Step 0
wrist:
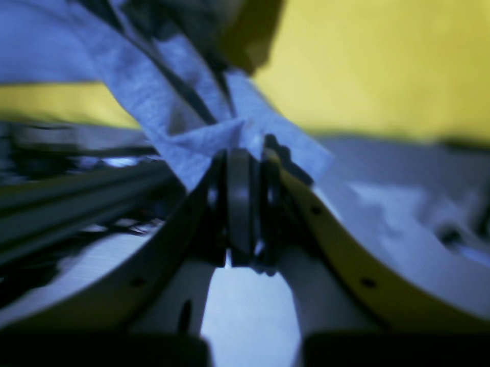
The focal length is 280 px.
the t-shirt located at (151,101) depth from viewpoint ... 0.158 m
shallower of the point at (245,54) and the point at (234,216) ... The point at (234,216)
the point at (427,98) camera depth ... 0.182 m
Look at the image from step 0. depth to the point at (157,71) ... 0.162 m
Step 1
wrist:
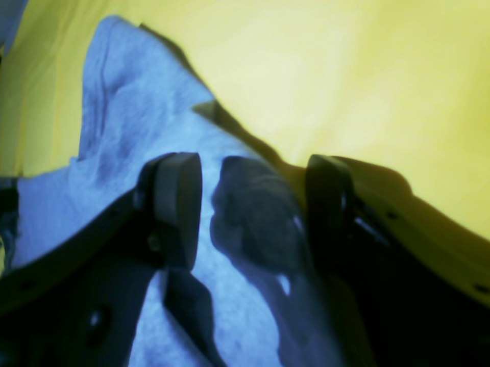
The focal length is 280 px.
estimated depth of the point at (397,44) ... 0.100 m
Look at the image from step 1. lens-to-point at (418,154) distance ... 0.095 m
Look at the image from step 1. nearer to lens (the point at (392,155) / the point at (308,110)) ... The point at (392,155)
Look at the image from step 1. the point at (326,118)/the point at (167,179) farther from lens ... The point at (326,118)
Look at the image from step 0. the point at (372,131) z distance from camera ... 0.190 m
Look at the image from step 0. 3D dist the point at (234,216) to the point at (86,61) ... 0.190 m
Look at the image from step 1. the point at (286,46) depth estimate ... 0.132 m
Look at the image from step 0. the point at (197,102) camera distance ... 0.166 m
